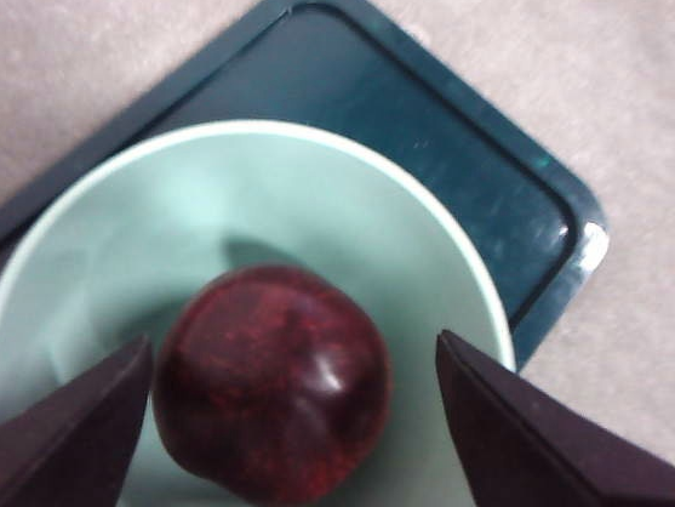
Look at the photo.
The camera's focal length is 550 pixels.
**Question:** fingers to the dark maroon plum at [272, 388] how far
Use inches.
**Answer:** 0.4 inches

